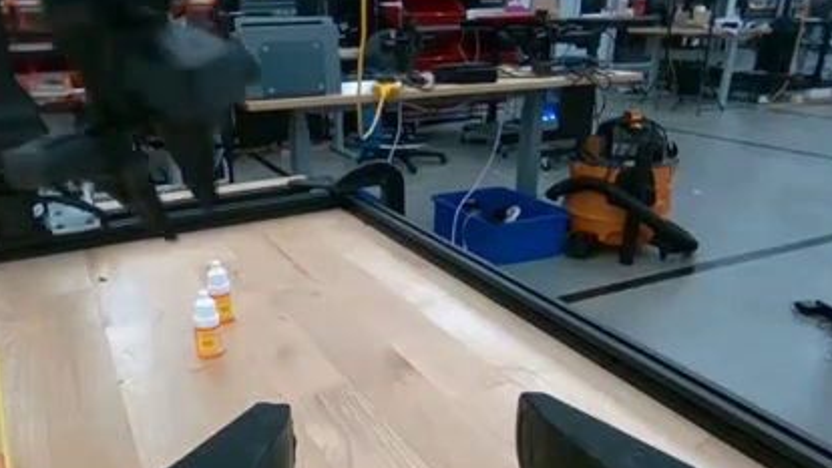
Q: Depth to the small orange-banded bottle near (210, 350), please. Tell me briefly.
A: That's 18.4 inches.
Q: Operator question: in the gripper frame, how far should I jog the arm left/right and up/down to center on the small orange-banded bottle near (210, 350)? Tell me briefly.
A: Go 4.2 inches to the left and 5.4 inches down.
